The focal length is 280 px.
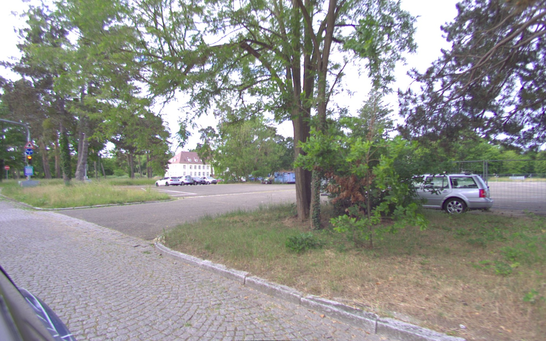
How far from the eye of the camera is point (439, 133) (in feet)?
24.8

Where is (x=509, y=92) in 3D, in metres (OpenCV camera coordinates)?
(8.05, -2.52, 9.49)

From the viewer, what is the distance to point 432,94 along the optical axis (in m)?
6.75

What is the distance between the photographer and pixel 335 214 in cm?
805

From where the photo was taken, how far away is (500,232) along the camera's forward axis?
659 centimetres

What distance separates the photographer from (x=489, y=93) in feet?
24.2

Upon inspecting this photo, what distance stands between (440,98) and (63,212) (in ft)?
50.7

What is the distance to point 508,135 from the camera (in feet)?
38.0

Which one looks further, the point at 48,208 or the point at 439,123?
the point at 48,208

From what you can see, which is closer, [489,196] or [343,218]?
[343,218]

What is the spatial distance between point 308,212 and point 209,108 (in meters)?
3.63

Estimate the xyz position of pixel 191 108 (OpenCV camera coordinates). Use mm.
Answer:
(-1729, -1325, 6333)

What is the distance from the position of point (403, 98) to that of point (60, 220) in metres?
12.3

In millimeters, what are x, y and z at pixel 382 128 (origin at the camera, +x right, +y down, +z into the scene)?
(1700, -590, 4240)

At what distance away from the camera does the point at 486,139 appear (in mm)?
11590

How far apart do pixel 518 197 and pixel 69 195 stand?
2762 centimetres

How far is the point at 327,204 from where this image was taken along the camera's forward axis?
11.1 m

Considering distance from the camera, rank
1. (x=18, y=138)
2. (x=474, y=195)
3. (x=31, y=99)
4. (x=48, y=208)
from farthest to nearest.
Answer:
(x=18, y=138)
(x=31, y=99)
(x=48, y=208)
(x=474, y=195)

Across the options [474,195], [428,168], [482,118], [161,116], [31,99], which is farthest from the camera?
[31,99]

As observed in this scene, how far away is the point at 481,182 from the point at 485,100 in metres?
3.42

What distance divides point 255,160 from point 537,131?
35.8 metres

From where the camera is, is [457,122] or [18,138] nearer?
[457,122]

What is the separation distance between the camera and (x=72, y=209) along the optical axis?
13.9 m
